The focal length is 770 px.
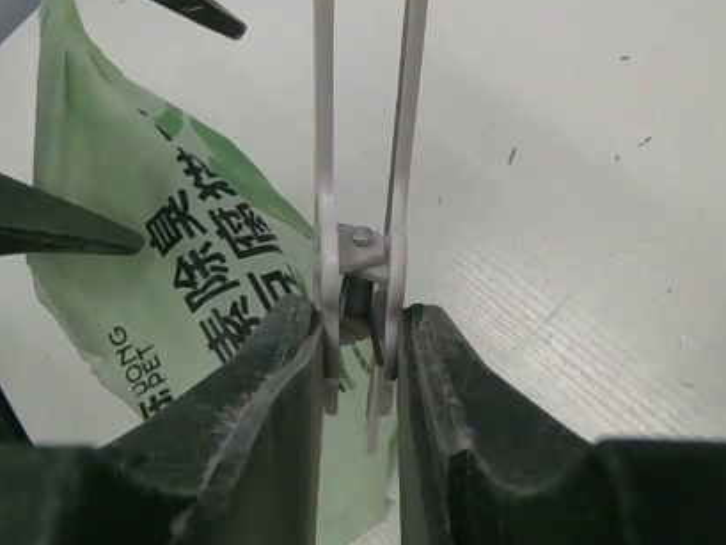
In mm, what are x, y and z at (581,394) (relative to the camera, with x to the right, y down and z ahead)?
(114, 63, 404)

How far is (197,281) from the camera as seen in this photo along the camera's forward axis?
29.6 cm

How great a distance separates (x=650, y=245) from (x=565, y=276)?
49mm

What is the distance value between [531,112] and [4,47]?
19.06 inches

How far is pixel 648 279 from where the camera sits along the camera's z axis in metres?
0.41

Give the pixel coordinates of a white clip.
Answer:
(405,61)

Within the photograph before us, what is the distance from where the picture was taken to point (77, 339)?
0.31 metres

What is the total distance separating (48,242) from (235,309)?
70 millimetres

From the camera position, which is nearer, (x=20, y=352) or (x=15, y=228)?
(x=15, y=228)

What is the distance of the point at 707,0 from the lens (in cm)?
45.5

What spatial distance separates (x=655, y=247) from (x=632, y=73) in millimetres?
114

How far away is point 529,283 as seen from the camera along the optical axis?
43.4cm

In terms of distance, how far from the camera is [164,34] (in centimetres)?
61.2

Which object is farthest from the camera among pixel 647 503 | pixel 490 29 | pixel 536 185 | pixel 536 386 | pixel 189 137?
pixel 490 29

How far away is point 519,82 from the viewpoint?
482mm

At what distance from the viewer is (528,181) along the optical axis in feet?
1.50

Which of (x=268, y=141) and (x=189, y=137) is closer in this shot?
(x=189, y=137)

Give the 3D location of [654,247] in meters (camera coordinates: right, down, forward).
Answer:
(0.160, -0.014, 0.417)
